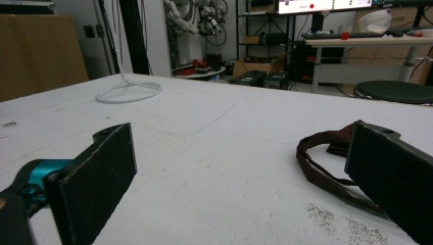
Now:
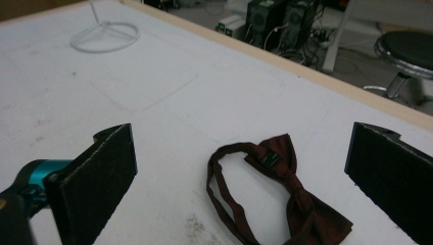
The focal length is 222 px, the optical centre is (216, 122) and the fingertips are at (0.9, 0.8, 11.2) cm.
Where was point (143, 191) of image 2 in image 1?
[236, 193]
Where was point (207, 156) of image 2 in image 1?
[288, 155]
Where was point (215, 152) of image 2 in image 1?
[298, 144]
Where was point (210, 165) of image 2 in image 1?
[300, 154]
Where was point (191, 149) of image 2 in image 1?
[266, 152]
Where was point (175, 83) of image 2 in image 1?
[216, 112]
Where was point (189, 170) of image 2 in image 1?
[277, 169]
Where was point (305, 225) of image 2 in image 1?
out of view
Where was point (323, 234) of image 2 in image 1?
out of view
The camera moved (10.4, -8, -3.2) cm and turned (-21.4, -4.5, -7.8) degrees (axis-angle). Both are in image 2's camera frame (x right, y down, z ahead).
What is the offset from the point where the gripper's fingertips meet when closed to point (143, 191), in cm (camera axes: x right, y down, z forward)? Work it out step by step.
Same point in image 1: (236, 193)
Lens distortion: small
With the camera's turn undone = (236, 193) rotated by (21.4, 4.5, 7.8) degrees = (249, 111)
Parallax in x = 249 - 143 = 106 px
Pixels from centre = 249 - 216 = 33 px
Depth = (focal length * move right - pixels from centre * move ahead) / parallax = (222 * 10.4 - 33 * (-3.2)) / 106 = (2308.8 - (-105.6)) / 106 = 2414.4 / 106 = 22.8 cm
Right of the camera = (x - centre x) * depth / focal length = (143 - 216) * 22.8 / 222 = -7.5 cm
Down from the camera = (y - centre y) * depth / focal length = (191 - 122) * 22.8 / 222 = 7.1 cm
From the fingertips = (right, down, depth) - fingertips = (-7.5, 7.1, 22.8) - (0.9, 0.8, 11.2) = (-8.4, 6.3, 11.6) cm
Between the fingers? no
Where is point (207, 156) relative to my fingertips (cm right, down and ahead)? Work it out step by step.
Same point in image 1: (288, 155)
Lens distortion: small
With the camera's turn undone = (288, 155) rotated by (21.4, 4.5, 7.8) degrees = (309, 82)
Parallax in x = 309 - 207 = 102 px
Pixels from centre = 309 - 216 = 93 px
Depth = (focal length * move right - pixels from centre * move ahead) / parallax = (222 * 10.4 - 93 * (-3.2)) / 102 = (2308.8 - (-297.6)) / 102 = 2606.4 / 102 = 25.6 cm
Right of the camera = (x - centre x) * depth / focal length = (207 - 216) * 25.6 / 222 = -1.0 cm
Down from the camera = (y - centre y) * depth / focal length = (156 - 122) * 25.6 / 222 = 3.9 cm
From the fingertips = (right, down, depth) - fingertips = (-1.0, 3.9, 25.6) - (0.9, 0.8, 11.2) = (-1.9, 3.1, 14.4) cm
Between the fingers? no
